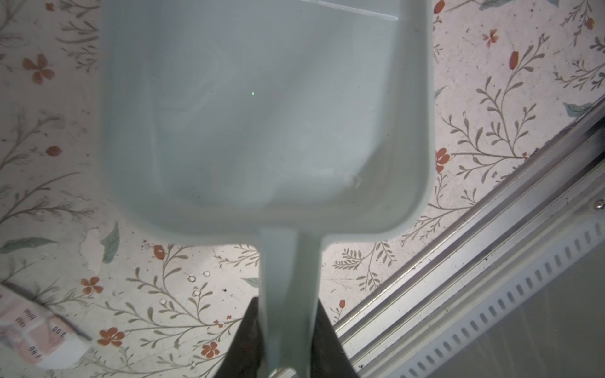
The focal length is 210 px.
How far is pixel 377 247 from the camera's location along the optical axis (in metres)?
0.180

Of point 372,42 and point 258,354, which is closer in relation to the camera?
point 258,354

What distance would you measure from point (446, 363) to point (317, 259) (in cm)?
27.8

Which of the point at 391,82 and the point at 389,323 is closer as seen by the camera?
the point at 391,82

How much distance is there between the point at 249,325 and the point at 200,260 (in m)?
0.100

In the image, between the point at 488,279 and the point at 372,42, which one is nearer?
the point at 372,42

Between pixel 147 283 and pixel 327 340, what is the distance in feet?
0.489

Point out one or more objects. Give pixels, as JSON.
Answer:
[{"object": "pale blue dustpan", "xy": [262, 114]}]

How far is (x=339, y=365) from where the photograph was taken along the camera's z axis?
0.203ft

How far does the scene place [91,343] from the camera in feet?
0.553

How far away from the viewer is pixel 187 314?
17.3 cm

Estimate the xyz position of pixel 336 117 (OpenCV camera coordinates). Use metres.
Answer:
(0.025, -0.032, 0.104)

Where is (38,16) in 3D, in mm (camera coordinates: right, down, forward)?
(-129, -85, 112)

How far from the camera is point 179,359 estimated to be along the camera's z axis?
0.604ft

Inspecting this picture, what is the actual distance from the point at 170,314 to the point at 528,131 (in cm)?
31.7

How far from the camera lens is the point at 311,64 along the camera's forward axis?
0.103 m

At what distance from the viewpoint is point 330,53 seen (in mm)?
103

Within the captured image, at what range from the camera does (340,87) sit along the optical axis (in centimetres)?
10.4
